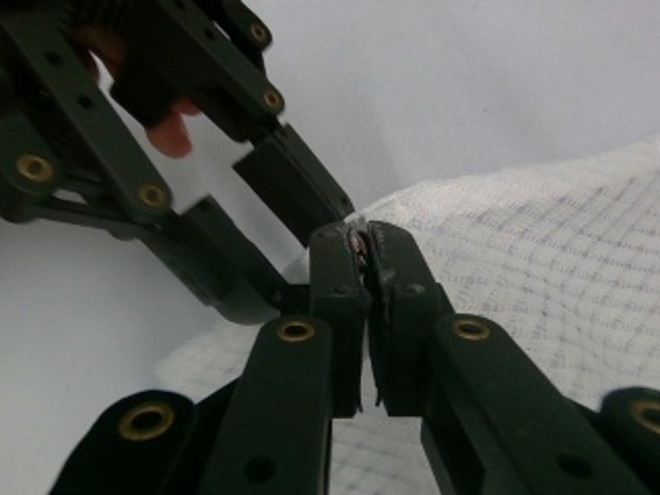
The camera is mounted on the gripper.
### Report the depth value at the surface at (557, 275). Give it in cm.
15.3

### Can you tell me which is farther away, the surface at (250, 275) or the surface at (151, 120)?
surface at (151, 120)

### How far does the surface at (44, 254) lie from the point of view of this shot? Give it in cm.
20.8

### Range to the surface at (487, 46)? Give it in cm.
21.2

